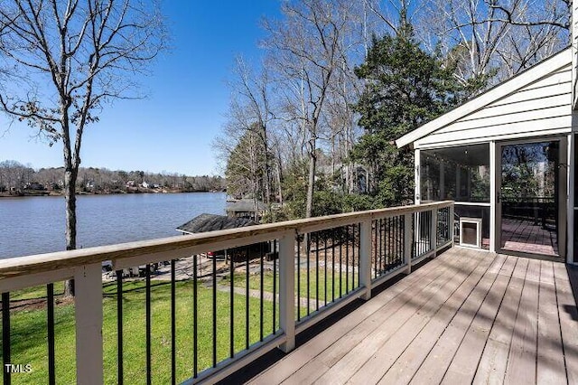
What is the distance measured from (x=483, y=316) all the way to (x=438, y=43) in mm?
12744

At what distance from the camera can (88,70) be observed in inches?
384

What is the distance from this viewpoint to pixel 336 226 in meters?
2.46

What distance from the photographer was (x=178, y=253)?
142 cm

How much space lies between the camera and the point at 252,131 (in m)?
19.4

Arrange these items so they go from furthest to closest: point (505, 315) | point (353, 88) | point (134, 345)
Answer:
point (353, 88)
point (134, 345)
point (505, 315)

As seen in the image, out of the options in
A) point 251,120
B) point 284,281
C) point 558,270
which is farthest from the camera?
point 251,120

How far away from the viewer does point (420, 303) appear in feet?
9.52

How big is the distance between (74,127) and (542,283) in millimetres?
12171

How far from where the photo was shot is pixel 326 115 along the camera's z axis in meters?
17.3

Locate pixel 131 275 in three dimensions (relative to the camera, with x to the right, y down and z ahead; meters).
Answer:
(-7.22, 3.79, 13.43)

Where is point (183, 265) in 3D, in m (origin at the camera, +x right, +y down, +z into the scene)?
(-6.40, 4.42, 17.83)

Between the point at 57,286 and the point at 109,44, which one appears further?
the point at 57,286

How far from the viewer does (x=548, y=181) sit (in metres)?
4.65

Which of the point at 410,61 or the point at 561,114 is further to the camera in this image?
the point at 410,61

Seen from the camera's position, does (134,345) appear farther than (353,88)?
No

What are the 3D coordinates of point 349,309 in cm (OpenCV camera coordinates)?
(56, 109, 274)

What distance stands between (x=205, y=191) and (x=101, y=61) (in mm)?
65391

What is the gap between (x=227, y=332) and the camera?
20.7 feet

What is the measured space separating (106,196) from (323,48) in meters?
65.6

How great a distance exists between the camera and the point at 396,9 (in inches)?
531

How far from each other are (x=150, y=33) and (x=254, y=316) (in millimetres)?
9909

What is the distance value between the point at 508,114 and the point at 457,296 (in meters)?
3.50
